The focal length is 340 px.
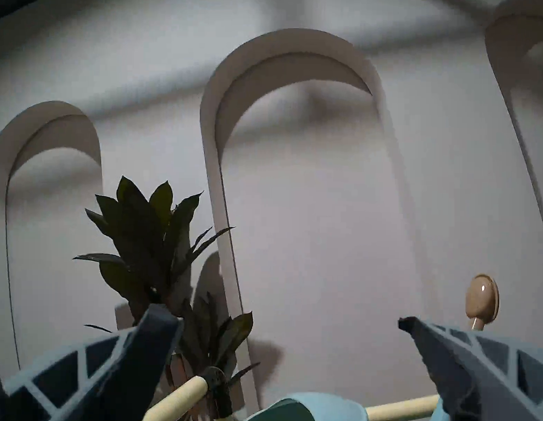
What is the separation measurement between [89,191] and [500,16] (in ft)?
7.458

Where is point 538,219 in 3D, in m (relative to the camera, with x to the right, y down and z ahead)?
(1.047, 0.026, 1.172)

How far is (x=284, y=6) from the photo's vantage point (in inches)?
60.39

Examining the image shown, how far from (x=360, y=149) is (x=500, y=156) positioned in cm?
59.3

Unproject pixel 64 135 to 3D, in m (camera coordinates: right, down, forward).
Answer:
(-1.137, -0.413, 1.818)

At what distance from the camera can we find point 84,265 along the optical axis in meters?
1.652

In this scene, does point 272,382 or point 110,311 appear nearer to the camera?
point 272,382

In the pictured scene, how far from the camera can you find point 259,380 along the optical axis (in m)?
1.431

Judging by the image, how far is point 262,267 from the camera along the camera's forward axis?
1.521 meters

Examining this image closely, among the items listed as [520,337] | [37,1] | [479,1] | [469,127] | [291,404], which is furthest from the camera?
[37,1]

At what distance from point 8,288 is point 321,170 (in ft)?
5.827

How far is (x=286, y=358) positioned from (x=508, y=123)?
1.375 meters

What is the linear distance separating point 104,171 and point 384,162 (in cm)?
126.0

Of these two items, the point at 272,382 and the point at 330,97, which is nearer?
the point at 272,382

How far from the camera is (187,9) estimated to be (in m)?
1.621

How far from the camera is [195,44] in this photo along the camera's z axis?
1.568m

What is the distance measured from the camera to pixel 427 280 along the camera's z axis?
1.266 meters

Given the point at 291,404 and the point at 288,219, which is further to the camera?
the point at 288,219

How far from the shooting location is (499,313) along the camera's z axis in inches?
45.07

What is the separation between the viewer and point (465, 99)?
4.307 feet

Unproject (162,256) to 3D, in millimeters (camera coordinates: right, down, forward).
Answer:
(-383, 157, 1177)

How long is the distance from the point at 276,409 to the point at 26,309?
1.948 meters

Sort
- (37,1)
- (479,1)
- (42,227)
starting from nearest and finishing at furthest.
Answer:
(479,1), (42,227), (37,1)
